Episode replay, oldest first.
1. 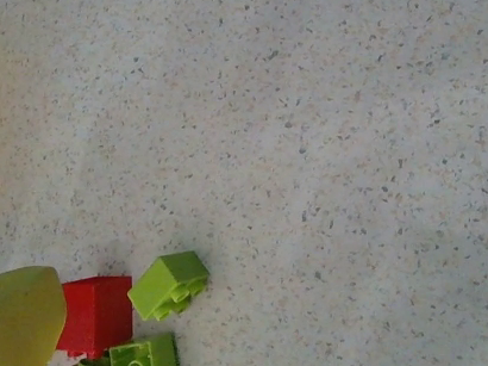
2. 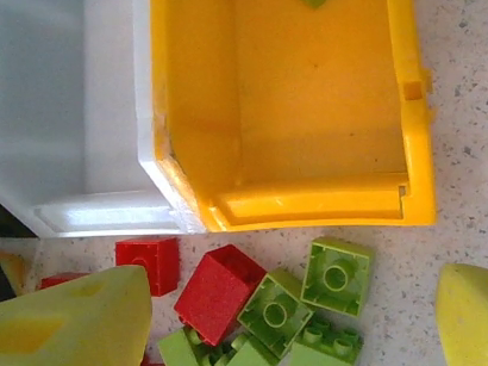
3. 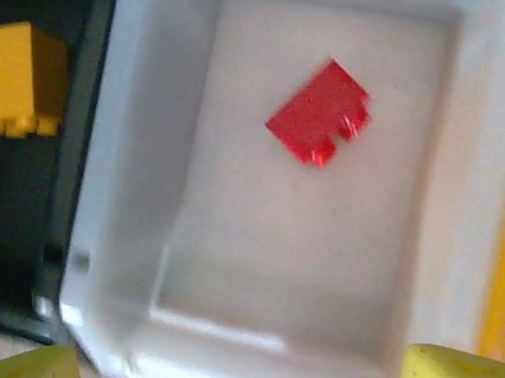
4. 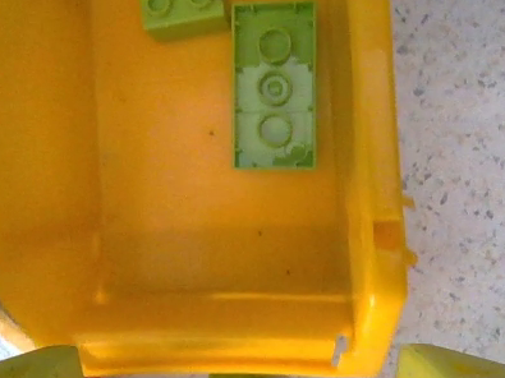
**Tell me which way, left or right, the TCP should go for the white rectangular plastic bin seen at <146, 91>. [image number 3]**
left

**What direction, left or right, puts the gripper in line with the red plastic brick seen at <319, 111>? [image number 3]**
right

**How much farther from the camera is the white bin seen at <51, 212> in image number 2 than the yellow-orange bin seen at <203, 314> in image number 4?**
97 millimeters

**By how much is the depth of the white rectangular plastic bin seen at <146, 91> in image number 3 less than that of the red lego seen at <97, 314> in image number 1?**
111 millimeters

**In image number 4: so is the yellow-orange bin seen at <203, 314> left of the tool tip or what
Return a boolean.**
true

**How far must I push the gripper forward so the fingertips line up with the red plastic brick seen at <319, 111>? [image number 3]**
around 94 millimeters

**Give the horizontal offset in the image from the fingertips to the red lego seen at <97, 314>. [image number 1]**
113 millimeters left

